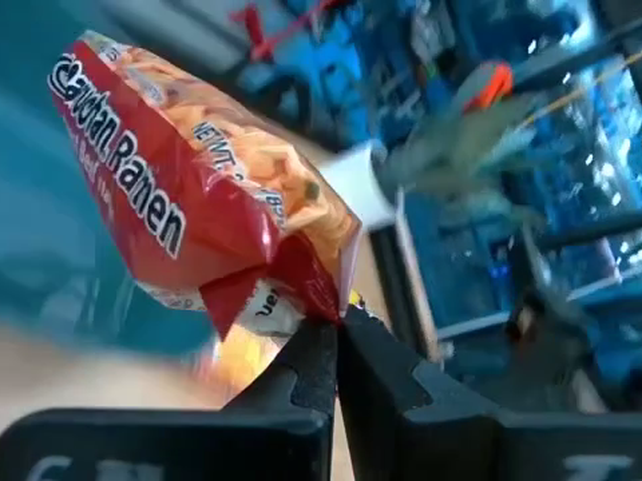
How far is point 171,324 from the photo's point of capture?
22.9cm

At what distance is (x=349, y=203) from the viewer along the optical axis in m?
0.509

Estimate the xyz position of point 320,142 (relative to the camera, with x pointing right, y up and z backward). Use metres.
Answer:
(-0.002, 0.127, -0.562)

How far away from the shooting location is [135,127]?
0.106 m

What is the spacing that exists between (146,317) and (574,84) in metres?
3.374

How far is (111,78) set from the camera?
0.115 metres

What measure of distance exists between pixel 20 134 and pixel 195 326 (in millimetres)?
152

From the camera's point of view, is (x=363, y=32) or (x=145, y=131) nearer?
(x=145, y=131)

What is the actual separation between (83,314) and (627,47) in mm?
3476

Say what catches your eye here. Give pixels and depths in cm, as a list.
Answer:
- red packet [195,201]: 9.3 cm

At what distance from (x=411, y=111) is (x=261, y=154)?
9.822ft

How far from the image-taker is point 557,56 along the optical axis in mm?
2967

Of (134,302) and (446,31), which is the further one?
(446,31)

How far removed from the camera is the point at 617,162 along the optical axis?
9.253 feet

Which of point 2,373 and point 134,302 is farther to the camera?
point 134,302

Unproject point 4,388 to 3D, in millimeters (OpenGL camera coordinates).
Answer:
(-151, -71, -194)

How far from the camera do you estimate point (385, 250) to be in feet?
2.099

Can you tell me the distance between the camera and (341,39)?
3.156 meters
